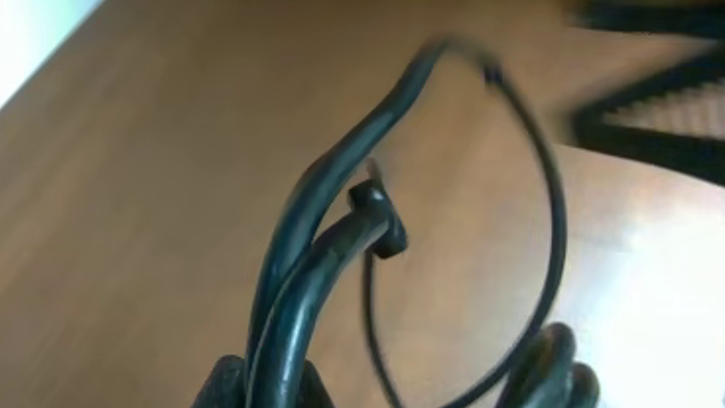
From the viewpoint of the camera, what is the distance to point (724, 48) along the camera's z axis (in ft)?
0.627

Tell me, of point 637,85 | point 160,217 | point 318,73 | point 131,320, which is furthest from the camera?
point 318,73

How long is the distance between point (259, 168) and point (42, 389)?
27.8 centimetres

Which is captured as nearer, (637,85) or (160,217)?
(637,85)

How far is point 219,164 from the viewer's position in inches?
24.96

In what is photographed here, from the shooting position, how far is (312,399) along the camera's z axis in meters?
0.081

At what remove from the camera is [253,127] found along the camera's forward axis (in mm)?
663

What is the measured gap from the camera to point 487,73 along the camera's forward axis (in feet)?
2.369

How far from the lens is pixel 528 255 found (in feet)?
1.947

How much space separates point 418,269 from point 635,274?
185 mm

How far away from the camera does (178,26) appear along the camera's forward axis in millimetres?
750

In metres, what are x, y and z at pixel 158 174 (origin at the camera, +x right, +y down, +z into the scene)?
(-0.205, -0.029, 0.622)

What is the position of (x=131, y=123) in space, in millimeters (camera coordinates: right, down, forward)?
(-249, -87, 660)

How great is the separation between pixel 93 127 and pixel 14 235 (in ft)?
0.476

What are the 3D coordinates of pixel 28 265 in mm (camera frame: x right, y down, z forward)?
(-307, 57, 557)

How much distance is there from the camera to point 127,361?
0.514 m

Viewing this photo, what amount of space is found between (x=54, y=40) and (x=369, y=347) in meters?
0.515

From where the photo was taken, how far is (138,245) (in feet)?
1.888

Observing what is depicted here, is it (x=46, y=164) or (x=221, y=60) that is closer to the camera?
(x=46, y=164)

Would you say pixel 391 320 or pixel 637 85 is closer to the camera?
pixel 637 85

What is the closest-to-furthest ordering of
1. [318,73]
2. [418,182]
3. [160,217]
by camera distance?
[160,217] < [418,182] < [318,73]

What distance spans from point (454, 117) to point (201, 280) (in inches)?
12.20

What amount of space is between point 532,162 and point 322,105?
0.221 metres
